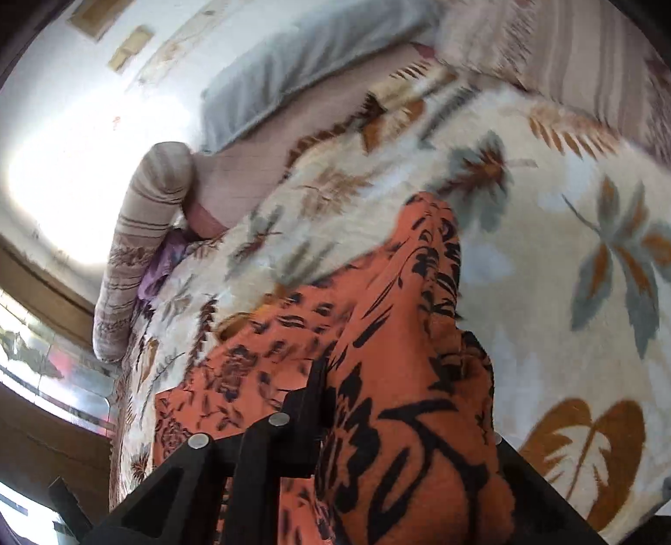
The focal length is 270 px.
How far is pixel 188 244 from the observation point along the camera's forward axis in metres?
0.64

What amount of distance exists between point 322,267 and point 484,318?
20.3 cm

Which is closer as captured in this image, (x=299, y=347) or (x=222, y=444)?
(x=222, y=444)

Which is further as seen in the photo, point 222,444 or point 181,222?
point 181,222

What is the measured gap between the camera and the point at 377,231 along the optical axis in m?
0.31

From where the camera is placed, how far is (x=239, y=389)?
0.25m

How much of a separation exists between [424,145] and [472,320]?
0.888 feet

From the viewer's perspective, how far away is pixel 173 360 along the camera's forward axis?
0.44 meters

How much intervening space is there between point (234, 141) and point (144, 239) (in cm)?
30.5

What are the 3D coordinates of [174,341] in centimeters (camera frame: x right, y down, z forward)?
(-33.8, 13.6, 47.3)

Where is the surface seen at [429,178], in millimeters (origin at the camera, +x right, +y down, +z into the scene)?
(115, -119, 302)

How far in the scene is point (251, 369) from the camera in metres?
0.26

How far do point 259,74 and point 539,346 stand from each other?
565 mm

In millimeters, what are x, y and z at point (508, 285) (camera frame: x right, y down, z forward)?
(139, 8, 182)

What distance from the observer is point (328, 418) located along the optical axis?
81 millimetres

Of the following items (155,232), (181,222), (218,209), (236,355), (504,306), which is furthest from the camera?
(181,222)

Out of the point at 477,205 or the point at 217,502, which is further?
the point at 477,205

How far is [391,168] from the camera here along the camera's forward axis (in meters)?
0.36

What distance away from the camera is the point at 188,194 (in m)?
0.58

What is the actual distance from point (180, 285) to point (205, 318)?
0.742ft

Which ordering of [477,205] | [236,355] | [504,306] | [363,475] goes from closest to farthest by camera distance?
[363,475] → [504,306] → [477,205] → [236,355]

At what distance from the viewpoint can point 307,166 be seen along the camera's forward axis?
51.3cm

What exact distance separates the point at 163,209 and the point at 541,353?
25.91 inches
